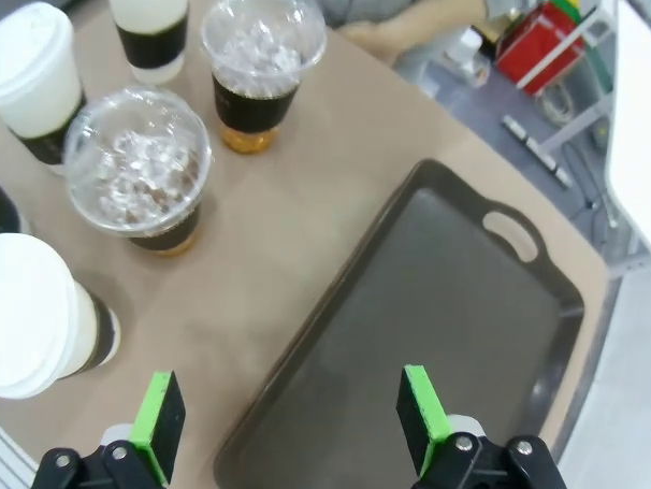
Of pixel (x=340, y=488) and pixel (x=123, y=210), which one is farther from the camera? pixel (x=340, y=488)
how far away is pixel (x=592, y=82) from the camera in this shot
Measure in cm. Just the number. 220.1
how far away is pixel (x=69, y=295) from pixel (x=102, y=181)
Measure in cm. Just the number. 6.5
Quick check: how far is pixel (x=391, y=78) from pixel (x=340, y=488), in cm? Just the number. 46.6
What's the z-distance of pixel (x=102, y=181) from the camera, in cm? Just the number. 19.1
